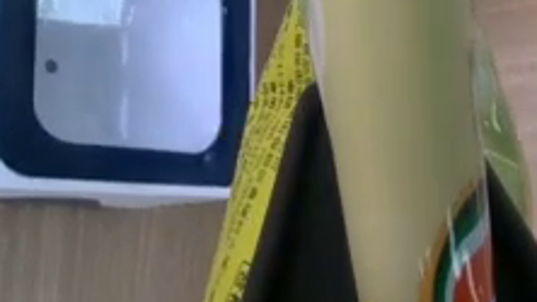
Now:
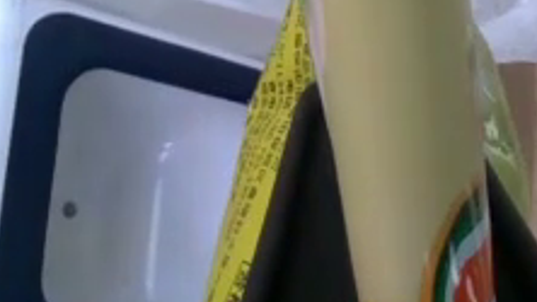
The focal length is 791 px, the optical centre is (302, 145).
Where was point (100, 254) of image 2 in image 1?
[80, 89]
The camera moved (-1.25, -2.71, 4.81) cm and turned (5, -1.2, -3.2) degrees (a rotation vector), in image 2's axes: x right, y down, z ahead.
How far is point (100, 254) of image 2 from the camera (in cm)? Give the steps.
Same point in image 1: (80, 89)
Lens distortion: small
Corrected for the turn = (80, 89) rotated by (-5, 1.2, 3.2) degrees = (100, 146)
Parallax in y = 146 - 254 = -108 px
Pixels from centre = 146 - 145 = 1 px
Depth = (focal length * move down - pixels from centre * move ahead) / parallax = (791 * (-2.71) - 1 * 4.81) / (-108) = (-2143.61 - 4.81) / (-108) = -2148.42 / (-108) = 19.9 cm
